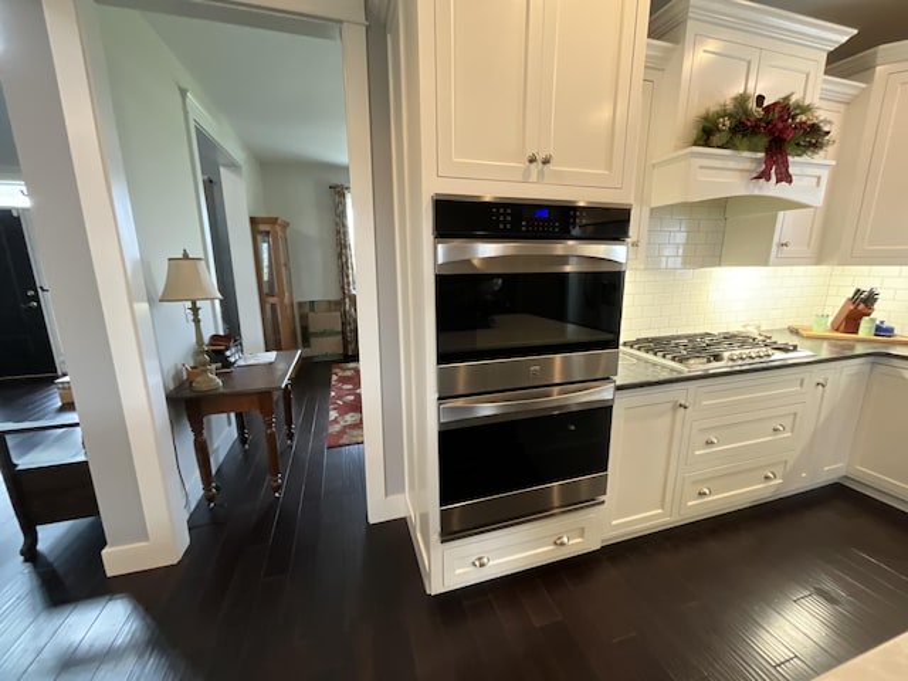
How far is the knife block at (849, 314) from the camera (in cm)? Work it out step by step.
Endpoints: (861, 303), (841, 333)
True size ≈ 24.1 cm
Size in pixels = √((861 − 841)² + (333 − 303)²) = 36 px
Focal length ≈ 380 px
Distance = focal length × true size ÷ size in pixels = 380 × 24.1 ÷ 36 = 254.4 cm
